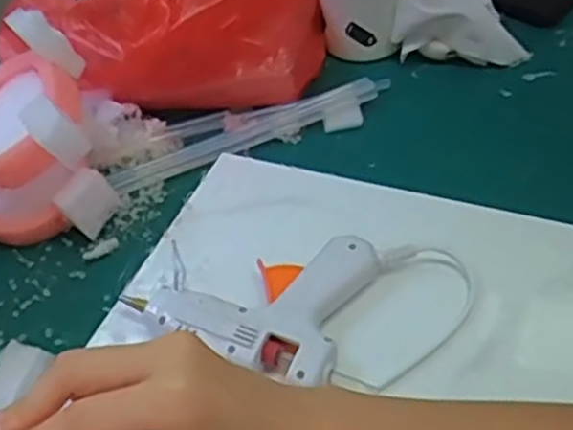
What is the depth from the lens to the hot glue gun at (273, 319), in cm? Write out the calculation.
Opposite edges: (149, 318), (377, 252)
Real size across the view ~ 15.0 cm
Size in the image = sqrt((377 - 149)**2 + (318 - 252)**2) = 237 px
Focal length ~ 770 px
Depth = focal length * real size / size in the image = 770 * 15.0 / 237 = 48.7 cm
